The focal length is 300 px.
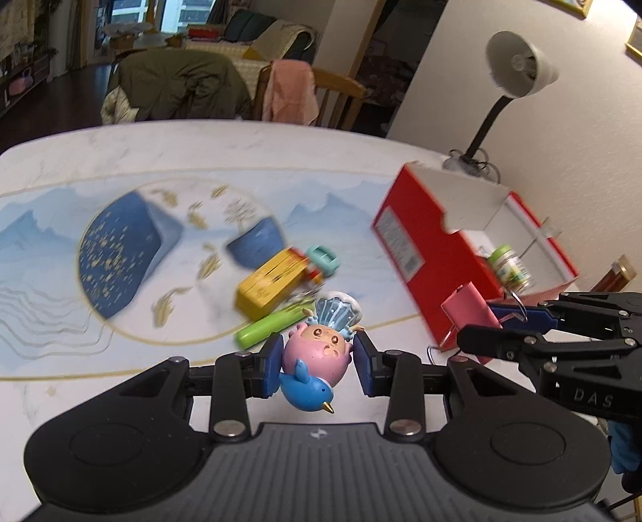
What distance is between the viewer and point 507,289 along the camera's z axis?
15.91 inches

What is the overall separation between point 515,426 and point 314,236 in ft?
1.14

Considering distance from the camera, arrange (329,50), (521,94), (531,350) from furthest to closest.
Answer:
(329,50)
(521,94)
(531,350)

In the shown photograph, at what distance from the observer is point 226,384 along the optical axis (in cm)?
8.1

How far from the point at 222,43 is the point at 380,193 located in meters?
2.44

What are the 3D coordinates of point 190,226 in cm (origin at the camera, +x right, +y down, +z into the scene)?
(-15.2, -4.9, 33.5)

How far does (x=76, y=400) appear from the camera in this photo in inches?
6.73

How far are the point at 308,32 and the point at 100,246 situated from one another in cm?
204.8

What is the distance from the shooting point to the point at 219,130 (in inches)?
20.03

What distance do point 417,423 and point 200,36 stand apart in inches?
145.33

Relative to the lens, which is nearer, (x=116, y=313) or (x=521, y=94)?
(x=116, y=313)

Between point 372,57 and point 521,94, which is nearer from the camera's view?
point 521,94

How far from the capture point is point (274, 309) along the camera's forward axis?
292 millimetres

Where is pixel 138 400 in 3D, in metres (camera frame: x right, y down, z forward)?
(-0.046, 0.034, 0.062)

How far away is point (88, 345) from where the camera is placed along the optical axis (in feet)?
0.67

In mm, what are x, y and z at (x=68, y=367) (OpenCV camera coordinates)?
(-220, 87, 185)

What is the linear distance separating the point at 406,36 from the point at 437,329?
4810mm

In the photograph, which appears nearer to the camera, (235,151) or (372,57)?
(235,151)

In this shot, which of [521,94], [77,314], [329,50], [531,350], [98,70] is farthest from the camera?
[98,70]

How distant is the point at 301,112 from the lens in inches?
43.58

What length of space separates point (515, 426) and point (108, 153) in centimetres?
56.0

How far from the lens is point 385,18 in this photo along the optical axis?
353.8cm

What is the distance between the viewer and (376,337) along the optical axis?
0.31 metres
